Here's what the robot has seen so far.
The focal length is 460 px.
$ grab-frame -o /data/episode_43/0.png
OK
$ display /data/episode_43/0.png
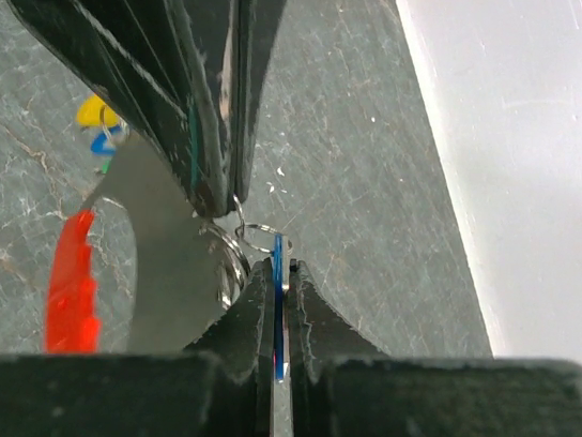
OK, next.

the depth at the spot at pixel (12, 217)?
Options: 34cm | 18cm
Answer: 34cm
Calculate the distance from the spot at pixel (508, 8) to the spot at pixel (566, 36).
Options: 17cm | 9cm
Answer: 9cm
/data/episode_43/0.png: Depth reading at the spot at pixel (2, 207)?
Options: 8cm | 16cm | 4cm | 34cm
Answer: 34cm
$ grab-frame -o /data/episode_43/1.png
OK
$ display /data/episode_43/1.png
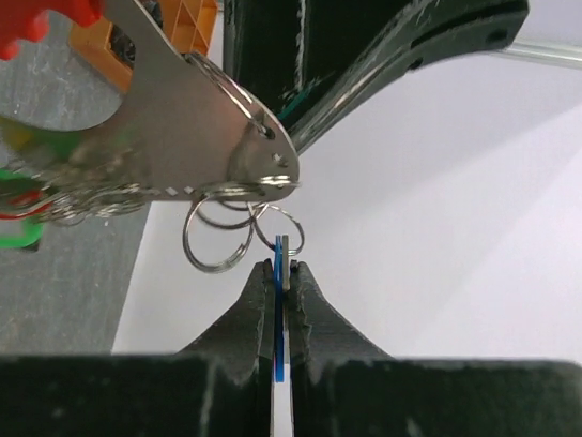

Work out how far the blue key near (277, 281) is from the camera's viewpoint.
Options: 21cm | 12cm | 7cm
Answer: 12cm
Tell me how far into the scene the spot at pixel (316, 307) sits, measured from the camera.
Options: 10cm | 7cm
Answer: 10cm
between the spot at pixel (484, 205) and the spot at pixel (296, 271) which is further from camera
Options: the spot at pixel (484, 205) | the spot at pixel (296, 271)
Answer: the spot at pixel (484, 205)
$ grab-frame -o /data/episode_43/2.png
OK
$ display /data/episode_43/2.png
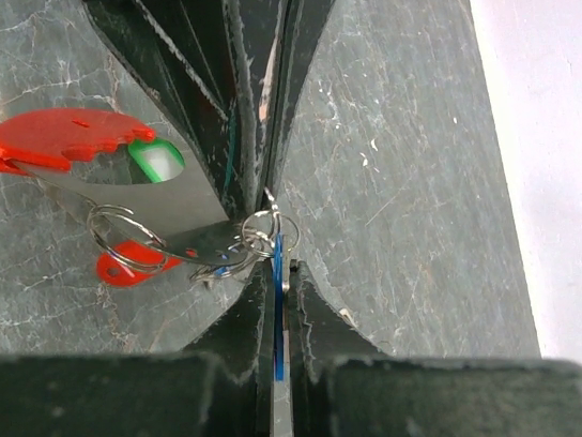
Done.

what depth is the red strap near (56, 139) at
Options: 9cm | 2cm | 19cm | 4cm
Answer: 19cm
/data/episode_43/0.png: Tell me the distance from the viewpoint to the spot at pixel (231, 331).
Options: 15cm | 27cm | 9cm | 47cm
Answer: 9cm
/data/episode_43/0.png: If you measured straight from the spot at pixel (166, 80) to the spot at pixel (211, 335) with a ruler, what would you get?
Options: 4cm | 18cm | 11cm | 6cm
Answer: 6cm
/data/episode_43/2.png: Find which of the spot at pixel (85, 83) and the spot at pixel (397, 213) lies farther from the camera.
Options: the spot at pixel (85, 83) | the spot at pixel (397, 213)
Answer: the spot at pixel (397, 213)
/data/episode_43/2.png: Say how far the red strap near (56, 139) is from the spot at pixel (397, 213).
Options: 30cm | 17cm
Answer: 30cm
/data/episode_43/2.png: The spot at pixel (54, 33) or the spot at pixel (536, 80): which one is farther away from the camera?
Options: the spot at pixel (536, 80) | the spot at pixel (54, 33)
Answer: the spot at pixel (536, 80)
